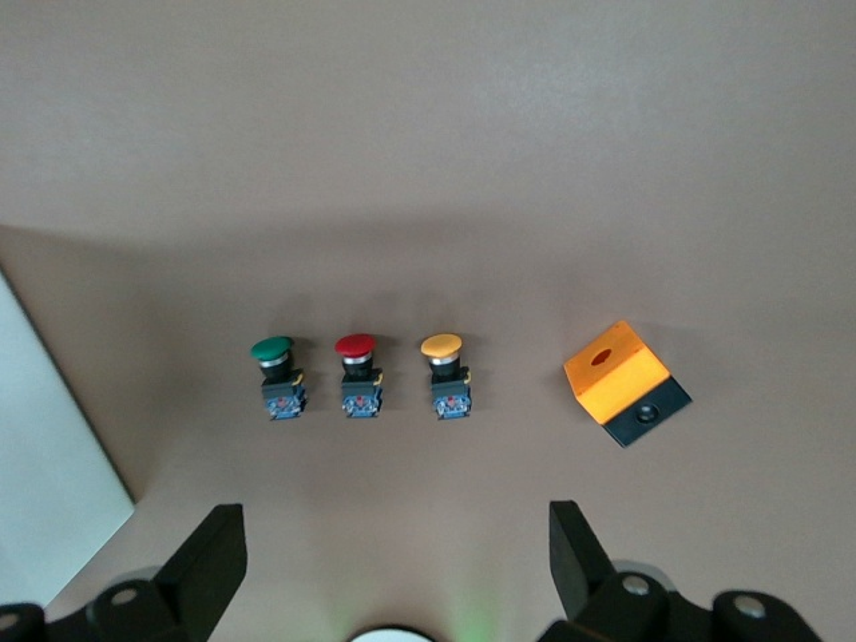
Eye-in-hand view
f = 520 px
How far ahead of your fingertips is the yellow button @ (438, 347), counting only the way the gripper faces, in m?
0.321 metres

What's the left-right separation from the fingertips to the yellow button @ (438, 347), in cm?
right by 2.1 centimetres

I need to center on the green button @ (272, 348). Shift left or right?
left

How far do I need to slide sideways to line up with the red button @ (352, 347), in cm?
left by 6.0 centimetres

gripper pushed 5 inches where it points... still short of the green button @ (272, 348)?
yes

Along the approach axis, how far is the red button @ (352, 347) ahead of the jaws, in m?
0.330 metres

